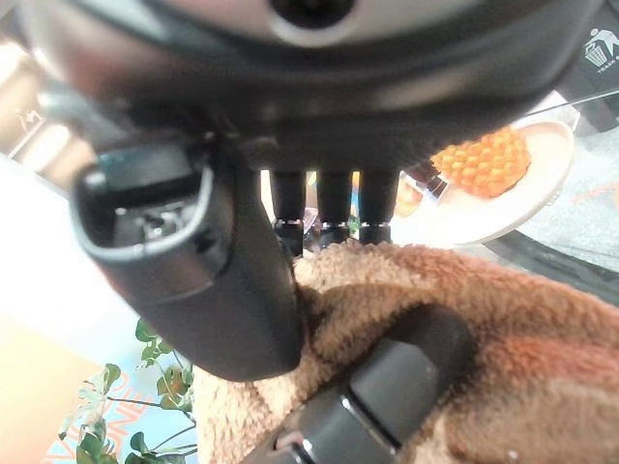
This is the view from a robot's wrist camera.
Estimate depth: the spot at <450, 344>. About 2.9 in.
Find the real distance, not the image one, between the spot at <450, 344> and the spot at <344, 29>. About 2.8 in.
Could you work out the distance between the spot at <333, 43> and the spot at <414, 159>? About 1.4 in.
Quick sanity check: the spot at <120, 19> more than 1 in out from the camera? (yes/no) Yes.
What's the z-distance of the spot at <111, 371> from the camera? About 37.0 in.
what depth is the spot at <344, 29> at About 1.6 in.
What is the Euclidean distance between the spot at <111, 371> and the spot at <159, 181>? About 45.5 in.
Ranking the spot at <414, 159> and the spot at <333, 43> by distance from the camera, which comes out farther? The spot at <414, 159>.
